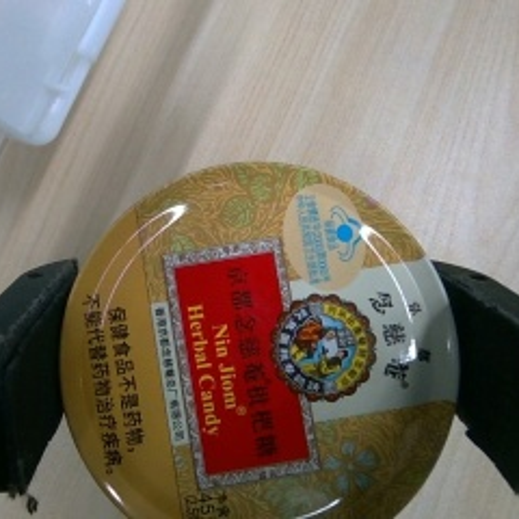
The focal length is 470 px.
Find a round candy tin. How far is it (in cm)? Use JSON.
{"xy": [260, 362], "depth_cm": 7.5}
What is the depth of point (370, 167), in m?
0.16
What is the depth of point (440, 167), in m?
0.16
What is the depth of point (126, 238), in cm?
7.8
